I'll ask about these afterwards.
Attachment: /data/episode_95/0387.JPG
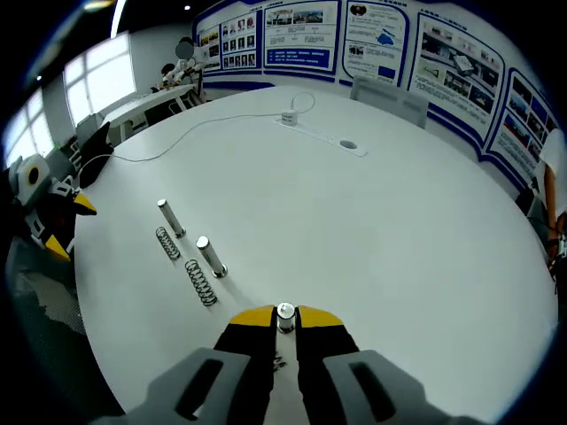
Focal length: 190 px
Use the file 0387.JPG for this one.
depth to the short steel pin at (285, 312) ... 10.6 cm.
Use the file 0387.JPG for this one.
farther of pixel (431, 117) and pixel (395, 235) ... Pixel (431, 117).
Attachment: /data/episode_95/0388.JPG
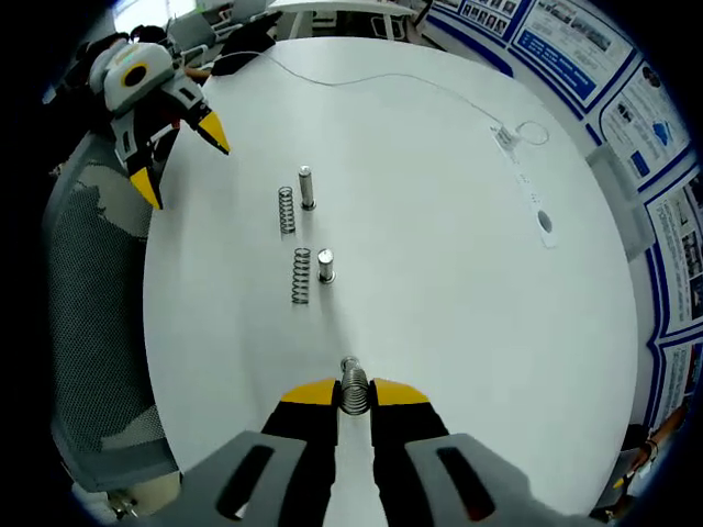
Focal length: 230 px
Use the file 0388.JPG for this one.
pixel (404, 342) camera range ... 21.3 cm.
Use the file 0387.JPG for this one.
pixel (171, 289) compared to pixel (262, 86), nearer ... Pixel (171, 289).
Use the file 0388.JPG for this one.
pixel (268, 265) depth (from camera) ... 21.7 cm.
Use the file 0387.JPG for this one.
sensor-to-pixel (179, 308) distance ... 15.4 cm.
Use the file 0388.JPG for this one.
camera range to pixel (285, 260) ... 22.1 cm.
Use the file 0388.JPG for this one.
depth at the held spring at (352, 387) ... 10.7 cm.
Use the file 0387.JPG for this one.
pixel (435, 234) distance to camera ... 22.6 cm.
